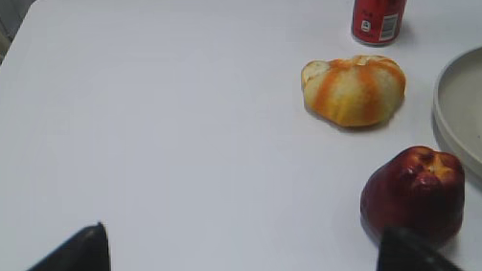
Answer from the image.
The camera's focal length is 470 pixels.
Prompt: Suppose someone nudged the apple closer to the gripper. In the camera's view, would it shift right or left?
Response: left

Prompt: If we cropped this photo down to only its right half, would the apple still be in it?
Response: yes

